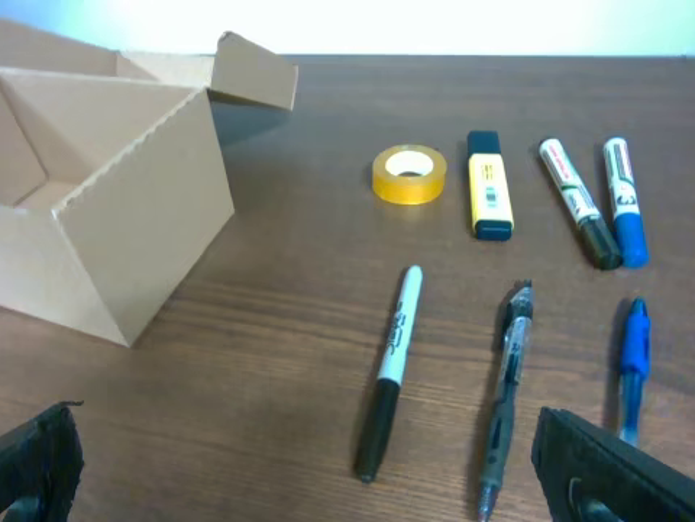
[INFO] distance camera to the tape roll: 36.4 centimetres.
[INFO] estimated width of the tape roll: 5.3 centimetres.
